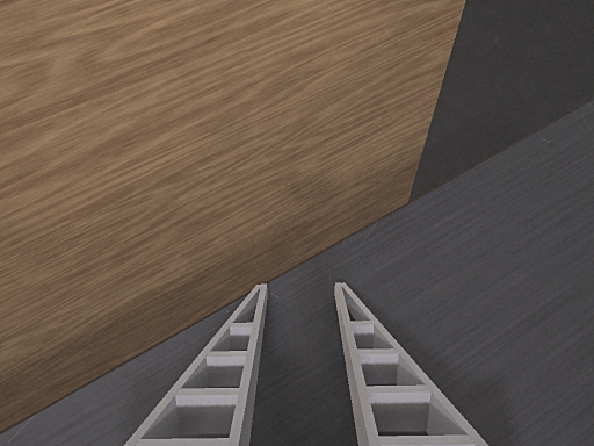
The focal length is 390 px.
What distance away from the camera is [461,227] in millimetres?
171

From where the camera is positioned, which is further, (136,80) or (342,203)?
(342,203)

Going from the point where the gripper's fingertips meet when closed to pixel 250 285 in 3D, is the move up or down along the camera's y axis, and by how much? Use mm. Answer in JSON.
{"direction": "down", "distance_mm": 121}

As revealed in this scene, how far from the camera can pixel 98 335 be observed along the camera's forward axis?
75.4cm

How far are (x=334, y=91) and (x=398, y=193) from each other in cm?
45.2

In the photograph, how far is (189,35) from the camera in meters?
0.423

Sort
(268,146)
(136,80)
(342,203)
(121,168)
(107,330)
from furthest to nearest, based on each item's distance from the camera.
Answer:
(342,203)
(107,330)
(268,146)
(121,168)
(136,80)

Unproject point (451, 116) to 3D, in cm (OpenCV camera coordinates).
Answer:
(59.2, -40.6, 150.4)

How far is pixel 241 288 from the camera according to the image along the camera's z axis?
92.5cm

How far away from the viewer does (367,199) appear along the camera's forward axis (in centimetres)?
92.2

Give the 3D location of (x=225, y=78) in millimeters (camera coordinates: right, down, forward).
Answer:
(-88, -178, 485)

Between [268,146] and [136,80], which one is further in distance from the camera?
[268,146]

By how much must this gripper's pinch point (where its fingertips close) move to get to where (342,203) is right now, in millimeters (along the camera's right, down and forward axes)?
(101, -69, 722)

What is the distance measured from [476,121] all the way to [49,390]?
1546 millimetres

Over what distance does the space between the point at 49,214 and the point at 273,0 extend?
37.7cm

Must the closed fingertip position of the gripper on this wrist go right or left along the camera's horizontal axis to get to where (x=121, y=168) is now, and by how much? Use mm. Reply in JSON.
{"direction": "left", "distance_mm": 226}

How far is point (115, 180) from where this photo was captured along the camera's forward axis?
51.1 cm

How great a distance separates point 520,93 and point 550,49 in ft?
1.079

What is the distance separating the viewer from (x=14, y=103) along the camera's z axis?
38.3 cm

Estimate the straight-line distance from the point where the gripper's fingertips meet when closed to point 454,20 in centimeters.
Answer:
63.3

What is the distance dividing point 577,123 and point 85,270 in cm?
63.1

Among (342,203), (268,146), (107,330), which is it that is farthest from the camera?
(342,203)

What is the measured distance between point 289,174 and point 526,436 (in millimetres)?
595

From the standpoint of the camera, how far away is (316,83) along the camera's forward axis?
56.8cm

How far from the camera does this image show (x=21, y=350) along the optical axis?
0.667 m

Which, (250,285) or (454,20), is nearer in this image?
(454,20)

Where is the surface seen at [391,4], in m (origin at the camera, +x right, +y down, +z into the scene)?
(0.128, -0.297, 0.534)
